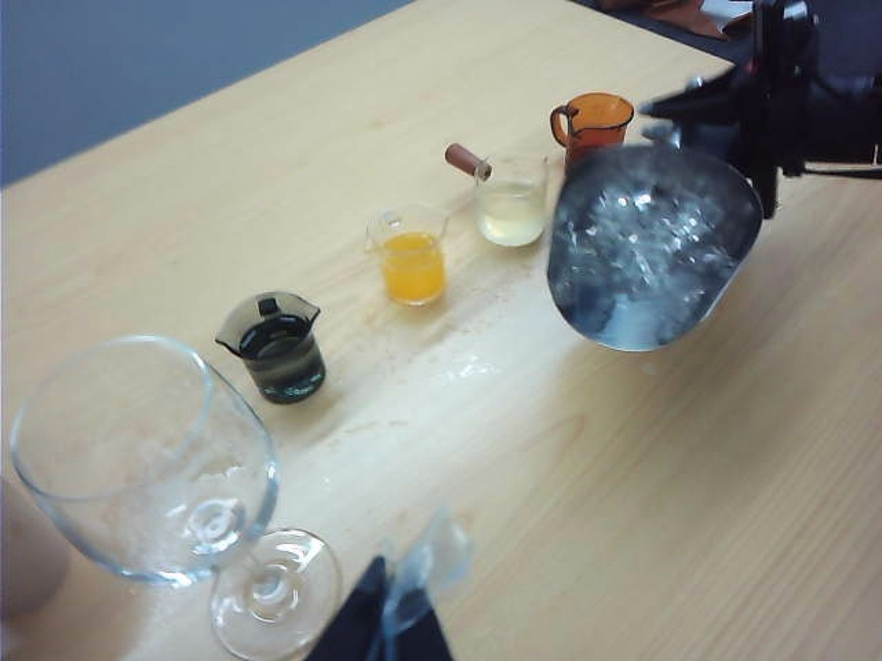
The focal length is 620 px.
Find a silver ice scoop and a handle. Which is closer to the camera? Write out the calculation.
Silver ice scoop: pixel (656, 223), depth ≈ 38.2 cm
Handle: pixel (466, 161), depth ≈ 54.4 cm
Compare the depths: 38.2 < 54.4
Closer to the camera: silver ice scoop
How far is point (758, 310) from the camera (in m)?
0.473
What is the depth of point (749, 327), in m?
0.464
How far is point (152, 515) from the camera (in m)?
0.210
